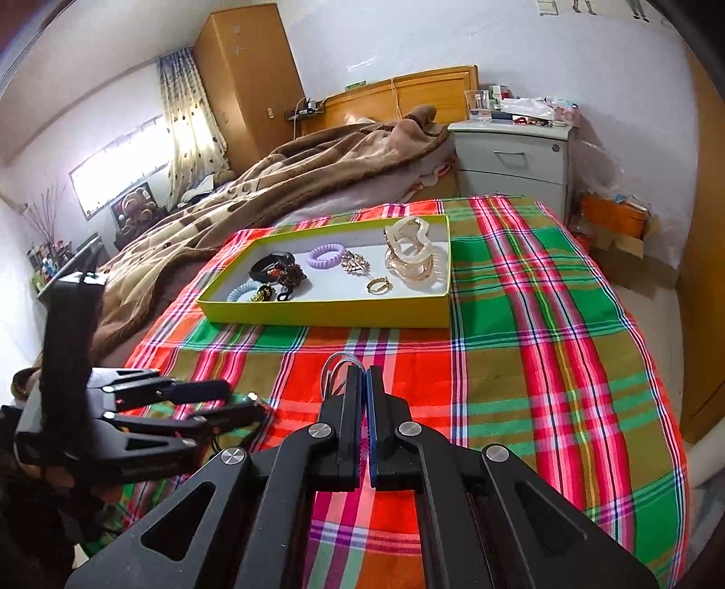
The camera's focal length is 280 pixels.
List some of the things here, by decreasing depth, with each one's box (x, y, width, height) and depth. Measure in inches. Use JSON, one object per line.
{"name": "patterned curtain", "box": [158, 48, 70, 162], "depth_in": 78.2}
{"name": "teddy bear", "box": [119, 187, 39, 49], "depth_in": 64.8}
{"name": "brown patterned blanket", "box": [92, 106, 356, 254], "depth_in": 41.2}
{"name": "gray nightstand", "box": [449, 121, 124, 101], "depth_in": 26.6}
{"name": "purple spiral hair tie", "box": [307, 243, 39, 27], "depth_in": 13.2}
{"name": "light blue hair tie", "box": [227, 280, 34, 22], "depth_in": 13.1}
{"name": "black hair tie", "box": [249, 252, 46, 31], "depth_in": 13.1}
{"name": "yellow-green box", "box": [198, 215, 253, 113], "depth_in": 11.0}
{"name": "gold ring", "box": [367, 277, 26, 18], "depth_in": 10.8}

